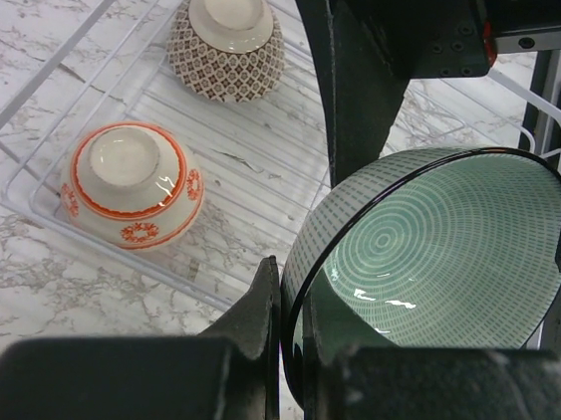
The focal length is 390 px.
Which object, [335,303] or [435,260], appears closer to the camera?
[335,303]

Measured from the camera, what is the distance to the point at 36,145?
0.35 m

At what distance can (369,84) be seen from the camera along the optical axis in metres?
0.17

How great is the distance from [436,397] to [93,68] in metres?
0.43

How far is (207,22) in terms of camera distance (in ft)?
1.10

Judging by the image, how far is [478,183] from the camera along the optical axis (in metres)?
0.14

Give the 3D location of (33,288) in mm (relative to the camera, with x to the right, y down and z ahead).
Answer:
(-196, 62, 315)

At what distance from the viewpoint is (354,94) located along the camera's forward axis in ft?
0.55

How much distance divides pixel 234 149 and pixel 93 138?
13.4 centimetres

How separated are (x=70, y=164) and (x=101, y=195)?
0.04m

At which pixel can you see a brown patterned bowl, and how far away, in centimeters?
(228, 41), 33.7 centimeters

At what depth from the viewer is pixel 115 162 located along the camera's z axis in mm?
283

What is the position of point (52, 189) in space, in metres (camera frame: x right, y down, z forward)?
(-0.194, -0.017, 0.340)

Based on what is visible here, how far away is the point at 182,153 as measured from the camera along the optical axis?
0.32m

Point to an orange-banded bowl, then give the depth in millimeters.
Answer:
(133, 185), 282 millimeters

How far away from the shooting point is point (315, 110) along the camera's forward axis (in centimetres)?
43.3

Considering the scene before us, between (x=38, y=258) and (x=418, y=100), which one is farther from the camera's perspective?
(x=418, y=100)

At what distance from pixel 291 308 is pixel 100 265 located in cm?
28.4
